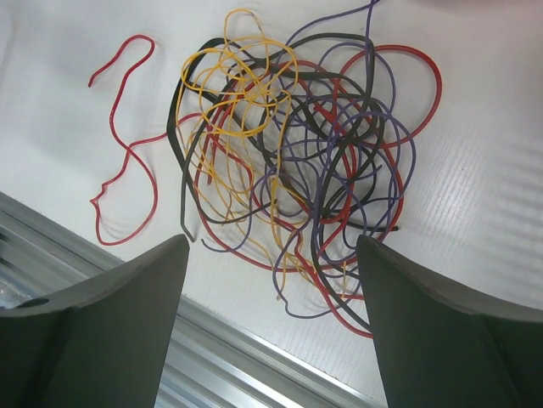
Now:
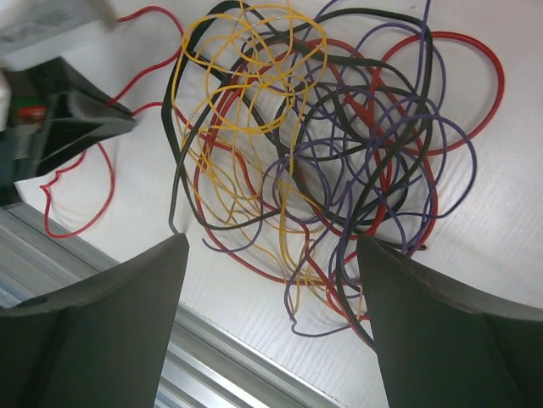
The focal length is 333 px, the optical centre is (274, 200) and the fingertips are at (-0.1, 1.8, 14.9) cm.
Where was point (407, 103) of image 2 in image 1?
[364, 106]
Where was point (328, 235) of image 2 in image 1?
[311, 224]
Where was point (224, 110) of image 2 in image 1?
[219, 124]
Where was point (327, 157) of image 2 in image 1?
[304, 158]
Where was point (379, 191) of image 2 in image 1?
[344, 180]
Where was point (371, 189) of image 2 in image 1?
[337, 178]
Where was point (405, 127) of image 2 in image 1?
[369, 127]
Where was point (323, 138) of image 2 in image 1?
[299, 141]
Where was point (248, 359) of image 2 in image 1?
[256, 350]
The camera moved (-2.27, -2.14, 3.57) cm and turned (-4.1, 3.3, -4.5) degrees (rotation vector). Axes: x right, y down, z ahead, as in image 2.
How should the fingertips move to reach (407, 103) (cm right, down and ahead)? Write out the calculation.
In image 1: (364, 106)
Lens distortion: small
With the camera's turn undone = (364, 106) rotated by (4.1, -3.3, 4.5) degrees = (354, 88)
Disparity in x = 354 - 407 = -53 px
Pixels from centre = 354 - 274 = 80 px
Depth = (focal length * move right - pixels from centre * move ahead) / disparity = (333 * (-2.27) - 80 * 3.57) / (-53) = (-755.91 - 285.6) / (-53) = -1041.51 / (-53) = 19.7 cm
Right of the camera = (x - centre x) * depth / focal length = (407 - 274) * 19.7 / 333 = 7.9 cm
Down from the camera = (y - centre y) * depth / focal length = (103 - 200) * 19.7 / 333 = -5.7 cm
From the fingertips = (right, down, depth) - fingertips = (7.9, -5.7, 19.7) - (-0.1, 1.8, 14.9) = (8.0, -7.5, 4.8) cm
Is that point where the fingertips would close? no
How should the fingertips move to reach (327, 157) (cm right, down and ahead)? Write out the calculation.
In image 1: (304, 158)
Lens distortion: small
With the camera's turn undone = (304, 158) rotated by (4.1, -3.3, 4.5) degrees = (289, 136)
Disparity in x = 289 - 327 = -38 px
Pixels from centre = 289 - 274 = 15 px
Depth = (focal length * move right - pixels from centre * move ahead) / disparity = (333 * (-2.27) - 15 * 3.57) / (-38) = (-755.91 - 53.55) / (-38) = -809.46 / (-38) = 21.3 cm
Right of the camera = (x - centre x) * depth / focal length = (327 - 274) * 21.3 / 333 = 3.4 cm
Down from the camera = (y - centre y) * depth / focal length = (157 - 200) * 21.3 / 333 = -2.8 cm
From the fingertips = (right, down, depth) - fingertips = (3.4, -2.8, 21.3) - (-0.1, 1.8, 14.9) = (3.5, -4.6, 6.4) cm
Is that point where the fingertips would close? no
